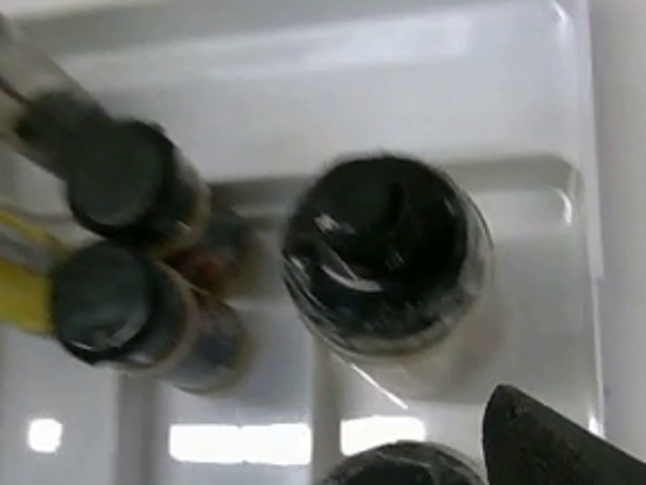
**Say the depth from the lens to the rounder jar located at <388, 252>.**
about 24.3 cm

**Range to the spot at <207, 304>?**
about 32.7 cm

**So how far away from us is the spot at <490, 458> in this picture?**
about 14.5 cm

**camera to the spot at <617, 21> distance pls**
about 38.2 cm

